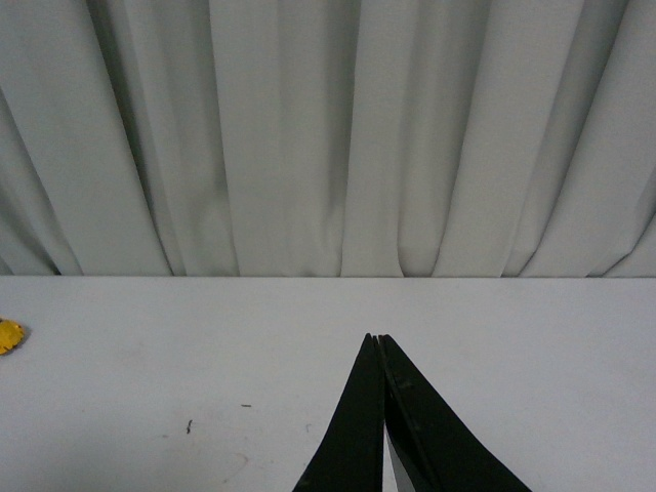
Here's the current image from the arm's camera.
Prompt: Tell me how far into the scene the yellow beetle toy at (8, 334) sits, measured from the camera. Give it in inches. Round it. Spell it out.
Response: Eighteen inches.

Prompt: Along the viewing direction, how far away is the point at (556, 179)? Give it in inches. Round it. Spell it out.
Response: Nineteen inches.

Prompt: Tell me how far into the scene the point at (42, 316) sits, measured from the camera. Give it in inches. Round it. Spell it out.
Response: Twenty-one inches.

